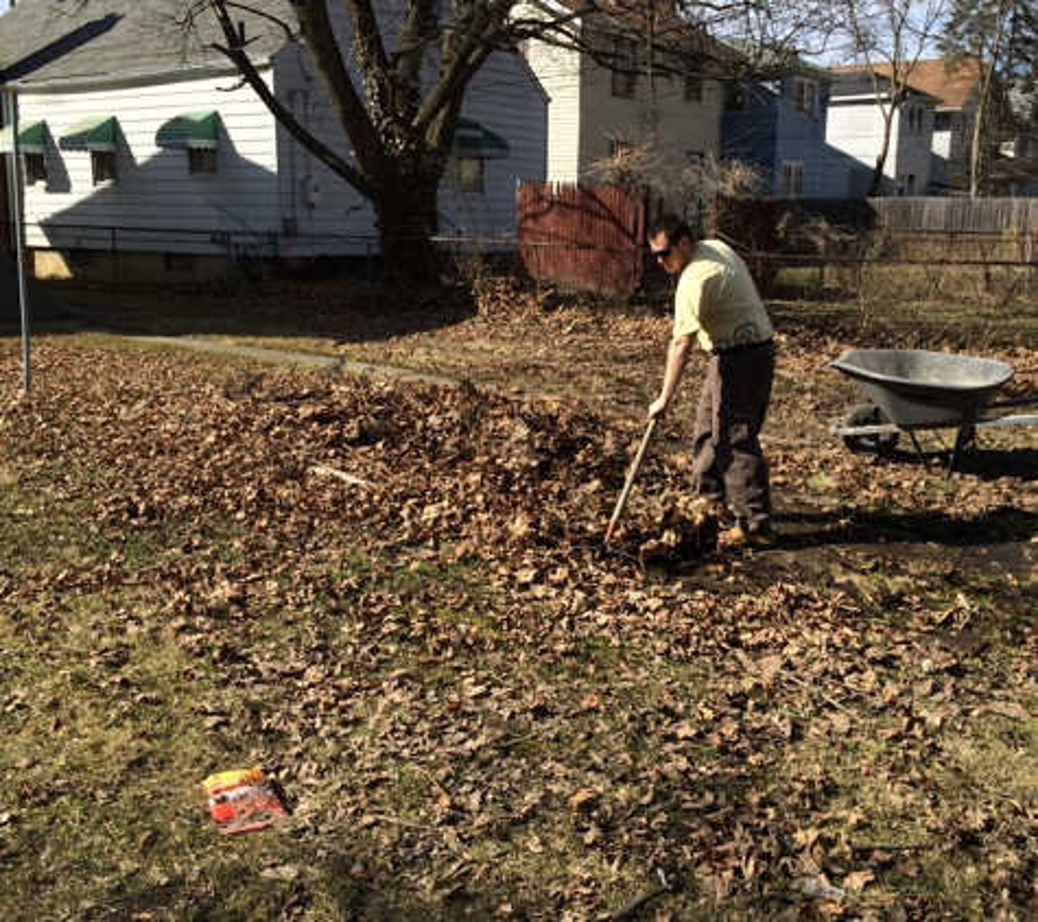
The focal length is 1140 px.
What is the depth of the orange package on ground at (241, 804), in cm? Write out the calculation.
Edge pixels: (208, 810), (276, 792)
True size ≈ 24.4 cm
Size in pixels = √((276 − 208)² + (810 − 792)²) = 70 px
Depth = focal length × true size ÷ size in pixels = 1140 × 24.4 ÷ 70 = 397.4 cm
